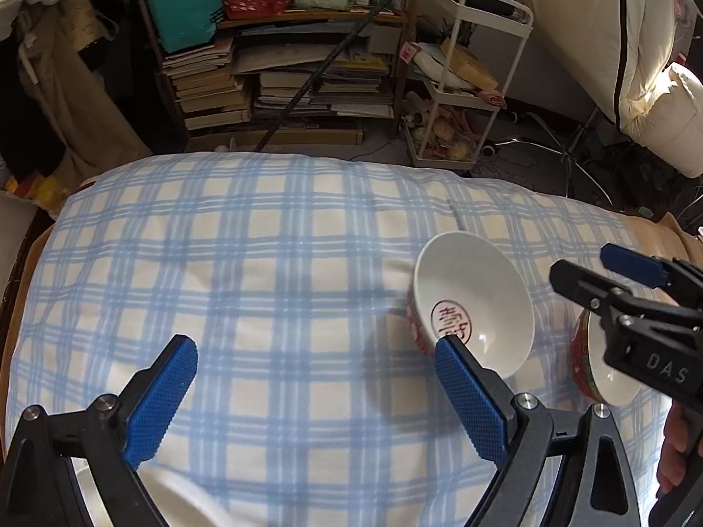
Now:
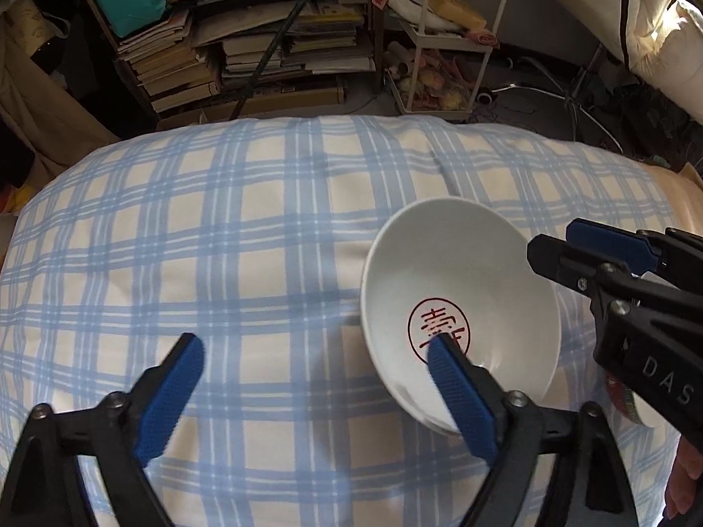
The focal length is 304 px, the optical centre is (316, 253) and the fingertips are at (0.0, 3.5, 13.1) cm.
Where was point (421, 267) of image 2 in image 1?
[442, 278]
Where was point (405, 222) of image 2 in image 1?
[433, 248]
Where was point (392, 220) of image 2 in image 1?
[426, 246]
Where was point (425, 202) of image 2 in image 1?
[447, 234]
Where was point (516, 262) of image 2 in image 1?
[504, 279]
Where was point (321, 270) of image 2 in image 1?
[372, 276]
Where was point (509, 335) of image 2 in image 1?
[497, 331]
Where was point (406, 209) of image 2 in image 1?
[434, 239]
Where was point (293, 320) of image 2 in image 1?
[350, 309]
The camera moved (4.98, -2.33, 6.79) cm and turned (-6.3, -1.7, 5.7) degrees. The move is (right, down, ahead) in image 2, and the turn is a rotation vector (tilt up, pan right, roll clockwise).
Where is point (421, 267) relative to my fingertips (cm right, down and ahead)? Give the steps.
Match in image 1: (442, 278)
Lens distortion: small
With the camera's turn undone = (442, 278) rotated by (6.3, 1.7, -5.7) degrees = (453, 231)
Shift in y = 231 − 267 = -36 px
Pixels from centre = 231 − 253 = -22 px
Depth = (focal length × move down − pixels from centre × move ahead) / shift = (304 × (-2.33) − (-22) × 6.79) / (-36) = (-708.32 − (-149.38)) / (-36) = -558.94 / (-36) = 15.5 cm
Right of the camera ≈ 5.6 cm
Down from the camera ≈ 0.8 cm
From the fingertips = (right, down, depth) − fingertips = (5.6, 0.8, 15.5) − (0.0, 3.5, 13.1) = (5.6, -2.7, 2.4) cm
Would closing now pinch that exact spot? no
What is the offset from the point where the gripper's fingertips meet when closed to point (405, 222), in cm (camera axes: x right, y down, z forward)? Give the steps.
Match in image 1: (433, 248)
Lens distortion: too large to triangulate
Depth by eye ≈ 13.2 cm
Right of the camera = (x − centre x) × depth / focal length = (405 − 316) × 13.2 / 304 = 3.9 cm
Down from the camera = (y − centre y) × depth / focal length = (222 − 253) × 13.2 / 304 = -1.3 cm
From the fingertips = (right, down, depth) − fingertips = (3.9, -1.3, 13.2) − (0.0, 3.5, 13.1) = (3.9, -4.8, 0.1) cm
Would closing now pinch that exact spot? no
